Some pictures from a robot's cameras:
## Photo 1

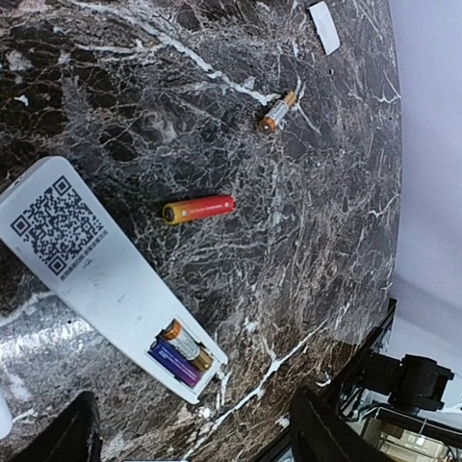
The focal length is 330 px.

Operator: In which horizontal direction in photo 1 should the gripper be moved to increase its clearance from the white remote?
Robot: right
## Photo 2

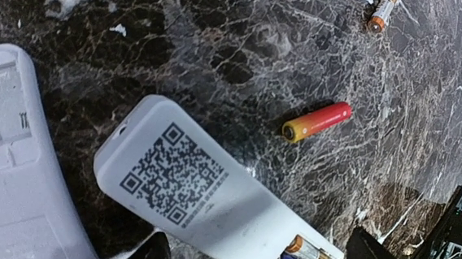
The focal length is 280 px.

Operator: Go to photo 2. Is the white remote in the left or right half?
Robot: left
